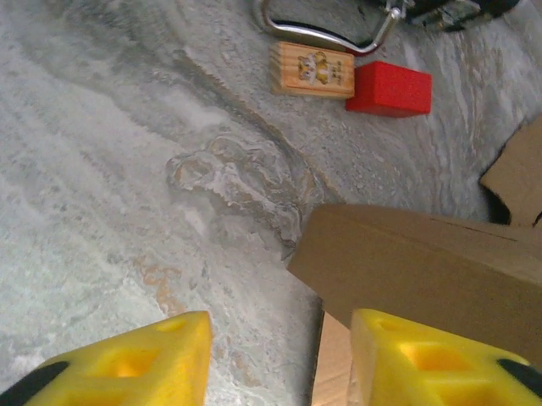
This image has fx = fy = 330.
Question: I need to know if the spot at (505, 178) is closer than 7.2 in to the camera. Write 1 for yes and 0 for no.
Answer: 0

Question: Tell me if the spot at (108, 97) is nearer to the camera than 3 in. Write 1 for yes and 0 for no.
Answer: 0

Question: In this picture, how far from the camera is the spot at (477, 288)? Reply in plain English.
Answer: Measured from the camera, the spot at (477, 288) is 4.9 in away.

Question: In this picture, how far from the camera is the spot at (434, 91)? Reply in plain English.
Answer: From the look of it, the spot at (434, 91) is 11.7 in from the camera.

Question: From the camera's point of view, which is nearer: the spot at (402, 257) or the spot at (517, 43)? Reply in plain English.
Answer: Measured from the camera, the closer of the spot at (402, 257) and the spot at (517, 43) is the spot at (402, 257).

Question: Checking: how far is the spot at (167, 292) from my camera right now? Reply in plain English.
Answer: Relative to the camera, the spot at (167, 292) sits at a depth of 7.6 in.

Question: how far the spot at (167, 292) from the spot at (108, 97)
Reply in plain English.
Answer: Straight-line distance, the spot at (167, 292) to the spot at (108, 97): 4.4 in.

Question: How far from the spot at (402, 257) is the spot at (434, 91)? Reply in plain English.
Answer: The spot at (402, 257) lies at a distance from the spot at (434, 91) of about 8.2 in.

